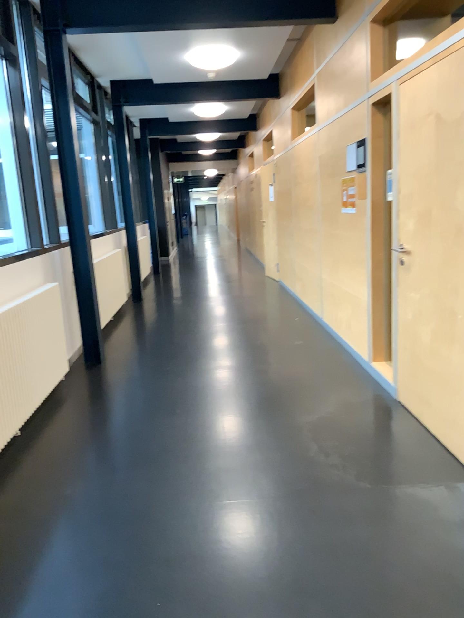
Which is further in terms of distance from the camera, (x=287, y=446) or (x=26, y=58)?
(x=26, y=58)

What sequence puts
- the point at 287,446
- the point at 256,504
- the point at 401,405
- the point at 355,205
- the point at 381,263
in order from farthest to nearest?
the point at 355,205, the point at 381,263, the point at 401,405, the point at 287,446, the point at 256,504

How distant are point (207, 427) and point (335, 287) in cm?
197

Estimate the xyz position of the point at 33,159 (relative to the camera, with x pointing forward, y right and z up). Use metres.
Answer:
(4.24, -1.63, 1.18)

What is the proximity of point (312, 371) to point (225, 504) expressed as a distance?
1.90m

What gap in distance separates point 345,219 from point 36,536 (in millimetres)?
3246

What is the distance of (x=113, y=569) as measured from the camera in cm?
201

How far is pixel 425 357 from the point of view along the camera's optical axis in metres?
2.97

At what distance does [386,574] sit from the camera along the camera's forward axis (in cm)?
189

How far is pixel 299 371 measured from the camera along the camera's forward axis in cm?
415

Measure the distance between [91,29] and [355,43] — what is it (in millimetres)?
2114

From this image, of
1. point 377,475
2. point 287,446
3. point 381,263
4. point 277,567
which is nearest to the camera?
point 277,567

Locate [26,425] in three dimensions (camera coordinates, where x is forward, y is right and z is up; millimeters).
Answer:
(3398, -1352, -813)

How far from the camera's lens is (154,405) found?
3.65m

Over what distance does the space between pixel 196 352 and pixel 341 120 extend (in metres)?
2.38

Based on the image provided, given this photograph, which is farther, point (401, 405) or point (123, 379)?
point (123, 379)

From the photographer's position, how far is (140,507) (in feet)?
7.94

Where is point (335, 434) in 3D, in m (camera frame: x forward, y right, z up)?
(3.04, 0.62, -0.78)

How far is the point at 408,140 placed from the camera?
9.48ft

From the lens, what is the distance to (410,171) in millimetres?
2877

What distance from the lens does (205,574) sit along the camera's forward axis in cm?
195

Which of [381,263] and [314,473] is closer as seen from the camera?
[314,473]

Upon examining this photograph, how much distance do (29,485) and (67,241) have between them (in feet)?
8.17
